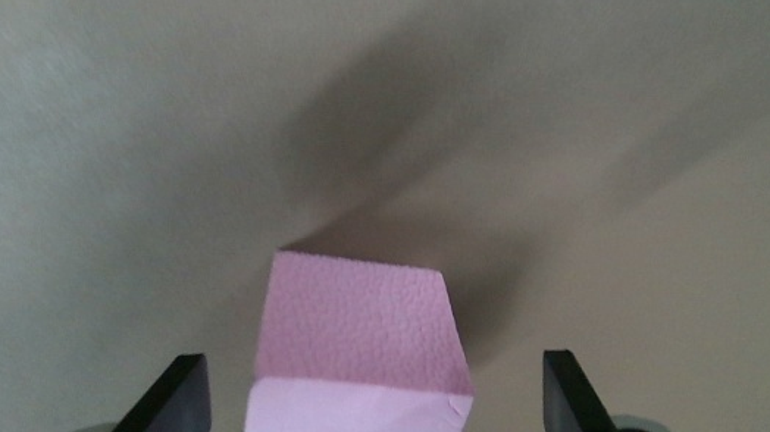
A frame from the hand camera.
* **fingertip-to-pink block at (360, 398) distance (cm):** 2
